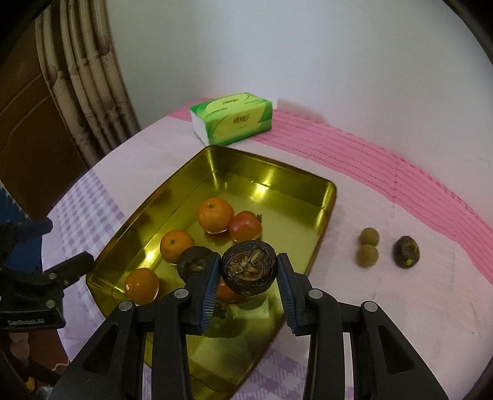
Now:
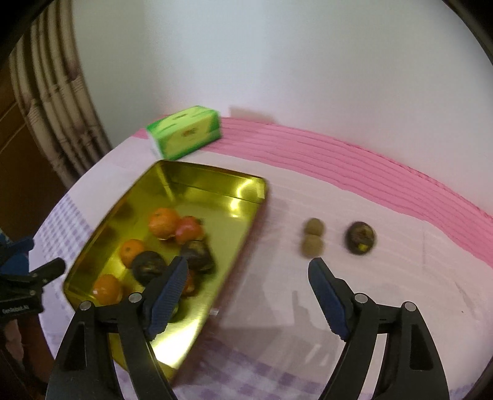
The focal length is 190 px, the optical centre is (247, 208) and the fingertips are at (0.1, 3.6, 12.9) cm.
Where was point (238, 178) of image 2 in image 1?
[304, 178]
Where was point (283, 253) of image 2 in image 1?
[339, 259]
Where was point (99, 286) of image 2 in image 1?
[134, 281]
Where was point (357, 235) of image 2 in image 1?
[406, 249]
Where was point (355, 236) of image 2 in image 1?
[404, 250]
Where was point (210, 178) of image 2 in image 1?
[270, 172]
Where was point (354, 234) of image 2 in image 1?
[404, 248]
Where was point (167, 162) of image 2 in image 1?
[218, 148]
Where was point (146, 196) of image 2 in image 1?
[190, 183]
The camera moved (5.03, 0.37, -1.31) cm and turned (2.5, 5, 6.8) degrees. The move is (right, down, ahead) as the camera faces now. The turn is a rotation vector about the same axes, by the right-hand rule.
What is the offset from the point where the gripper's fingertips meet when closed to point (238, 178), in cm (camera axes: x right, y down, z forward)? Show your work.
Same point in image 1: (304, 178)
Lens distortion: small
With the camera's turn undone = (304, 178) rotated by (-2.5, -5, -6.8) degrees = (283, 182)
Parallax in x = 283 - 238 = 45 px
Pixels from centre = 283 - 247 = 36 px
Depth = (focal length * move right - pixels from centre * move ahead) / parallax = (190 * 5.03 - 36 * (-1.31)) / 45 = (955.7 - (-47.16)) / 45 = 1002.86 / 45 = 22.3 cm
Right of the camera = (x - centre x) * depth / focal length = (238 - 247) * 22.3 / 190 = -1.1 cm
Down from the camera = (y - centre y) * depth / focal length = (178 - 208) * 22.3 / 190 = -3.5 cm
From the fingertips = (right, down, depth) - fingertips = (-1.1, -3.5, 22.3) - (0.1, 3.6, 12.9) = (-1.2, -7.1, 9.4) cm
Between the fingers? no
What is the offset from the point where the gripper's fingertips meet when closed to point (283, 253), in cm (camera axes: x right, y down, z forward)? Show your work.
Same point in image 1: (339, 259)
Lens distortion: too large to triangulate
Depth ~ 20.0 cm
Right of the camera = (x - centre x) * depth / focal length = (283 - 247) * 20.0 / 190 = 3.8 cm
Down from the camera = (y - centre y) * depth / focal length = (253 - 208) * 20.0 / 190 = 4.7 cm
From the fingertips = (right, down, depth) - fingertips = (3.8, 4.7, 20.0) - (0.1, 3.6, 12.9) = (3.7, 1.1, 7.1) cm
Between the fingers? no
